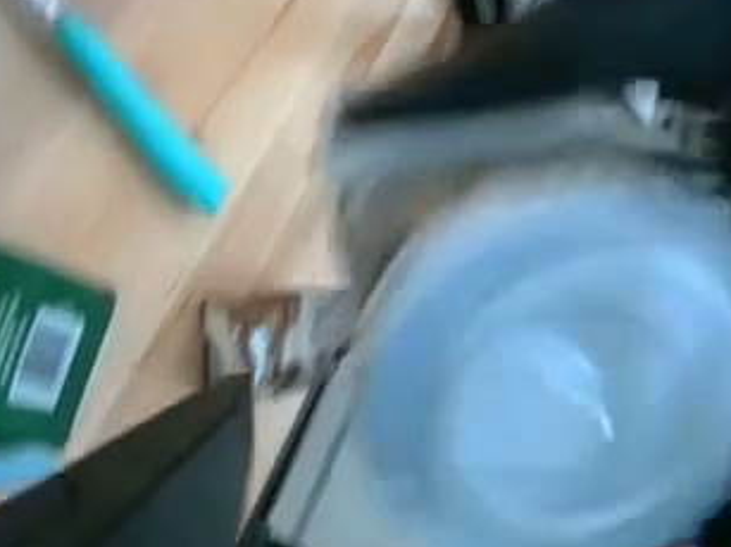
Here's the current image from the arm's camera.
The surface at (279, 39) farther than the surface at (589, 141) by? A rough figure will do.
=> About 11 in.
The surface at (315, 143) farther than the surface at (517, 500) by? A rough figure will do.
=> About 14 in.
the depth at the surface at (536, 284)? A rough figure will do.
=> About 3 in.
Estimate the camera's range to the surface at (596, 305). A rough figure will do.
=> About 3 in.
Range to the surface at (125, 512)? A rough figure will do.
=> About 3 in.
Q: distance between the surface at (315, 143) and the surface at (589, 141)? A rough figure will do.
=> About 13 in.
